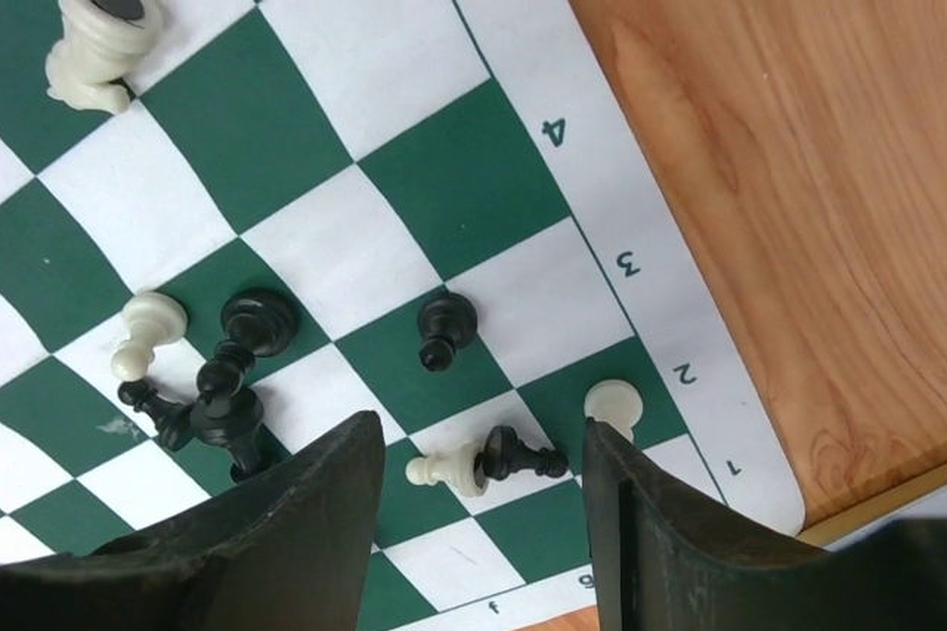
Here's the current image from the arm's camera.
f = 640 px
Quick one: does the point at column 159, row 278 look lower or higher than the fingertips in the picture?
higher

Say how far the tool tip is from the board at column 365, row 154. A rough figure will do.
about 0.07 metres

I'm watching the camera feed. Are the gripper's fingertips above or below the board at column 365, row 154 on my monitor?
below

